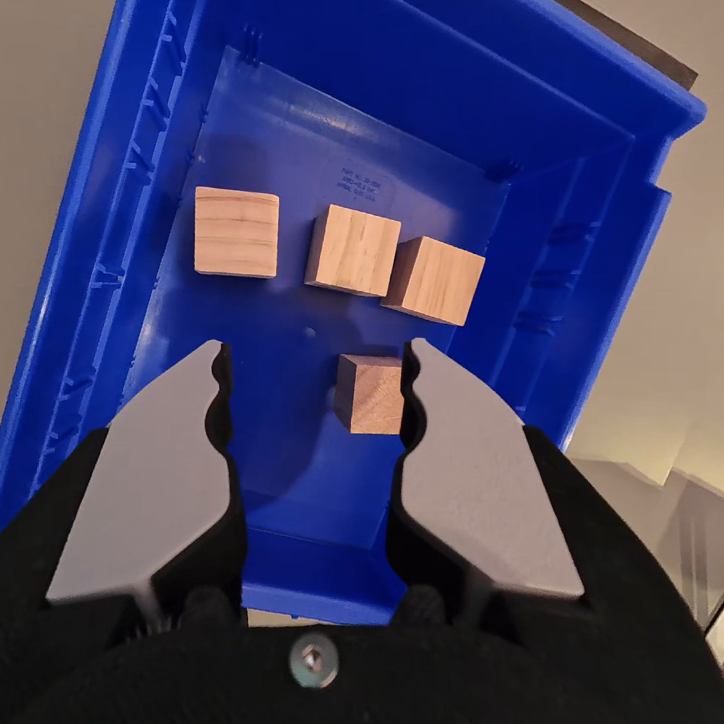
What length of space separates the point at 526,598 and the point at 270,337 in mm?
207

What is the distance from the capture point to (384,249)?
219 millimetres

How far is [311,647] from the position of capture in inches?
2.02

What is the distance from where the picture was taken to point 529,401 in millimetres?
215

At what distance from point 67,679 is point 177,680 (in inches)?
0.51

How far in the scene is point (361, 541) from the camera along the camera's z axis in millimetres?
290

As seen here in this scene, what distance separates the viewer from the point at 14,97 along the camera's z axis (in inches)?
7.58

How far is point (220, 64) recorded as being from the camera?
0.215 m

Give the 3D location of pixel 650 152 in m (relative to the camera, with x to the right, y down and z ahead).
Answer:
(0.123, -0.091, 0.199)

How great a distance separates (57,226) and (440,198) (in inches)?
8.16

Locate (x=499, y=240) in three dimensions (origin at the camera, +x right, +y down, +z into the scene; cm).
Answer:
(8.1, -7.5, 27.0)

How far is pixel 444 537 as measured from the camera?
0.070 m

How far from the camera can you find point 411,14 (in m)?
0.173

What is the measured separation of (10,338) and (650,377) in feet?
1.394

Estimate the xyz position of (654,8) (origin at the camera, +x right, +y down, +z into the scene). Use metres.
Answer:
(0.179, -0.222, 0.288)

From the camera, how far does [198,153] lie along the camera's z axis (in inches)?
8.61
